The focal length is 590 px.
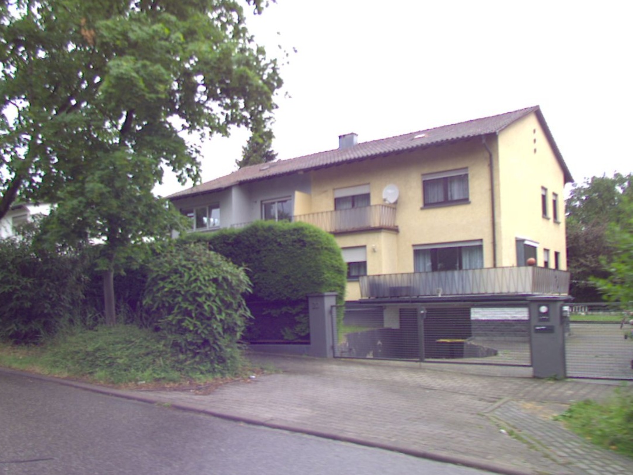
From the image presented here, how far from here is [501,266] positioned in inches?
900

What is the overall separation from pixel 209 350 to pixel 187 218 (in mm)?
2445

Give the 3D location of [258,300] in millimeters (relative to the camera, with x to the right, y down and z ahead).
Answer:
(-1294, 1366, 13053)

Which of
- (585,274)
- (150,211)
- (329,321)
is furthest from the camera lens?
(585,274)

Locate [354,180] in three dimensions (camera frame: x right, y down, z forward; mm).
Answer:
(1677, -2467, 26787)

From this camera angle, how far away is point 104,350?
9.90 metres

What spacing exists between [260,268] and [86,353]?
4.12 meters

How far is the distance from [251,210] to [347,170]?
5.87m

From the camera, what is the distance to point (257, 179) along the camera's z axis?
28.7 meters

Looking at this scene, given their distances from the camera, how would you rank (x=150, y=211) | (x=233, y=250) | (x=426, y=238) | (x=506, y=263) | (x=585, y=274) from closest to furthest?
(x=150, y=211) < (x=233, y=250) < (x=506, y=263) < (x=426, y=238) < (x=585, y=274)

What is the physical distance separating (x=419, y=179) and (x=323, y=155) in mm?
9128

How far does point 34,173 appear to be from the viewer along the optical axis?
11.0 metres

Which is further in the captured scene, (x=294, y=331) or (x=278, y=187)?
(x=278, y=187)

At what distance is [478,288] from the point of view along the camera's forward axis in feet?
65.6

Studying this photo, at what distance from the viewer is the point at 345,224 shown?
25266 millimetres

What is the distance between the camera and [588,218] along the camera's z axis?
2267 inches

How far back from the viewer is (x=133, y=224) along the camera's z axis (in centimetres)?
981

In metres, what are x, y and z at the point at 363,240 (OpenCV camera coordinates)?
(1.93, 0.12, 24.67)

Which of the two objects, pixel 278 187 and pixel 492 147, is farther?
pixel 278 187

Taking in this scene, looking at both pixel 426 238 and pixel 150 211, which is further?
pixel 426 238

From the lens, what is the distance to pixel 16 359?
1135 centimetres

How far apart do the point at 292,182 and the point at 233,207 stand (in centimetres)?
319

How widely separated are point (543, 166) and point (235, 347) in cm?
2264
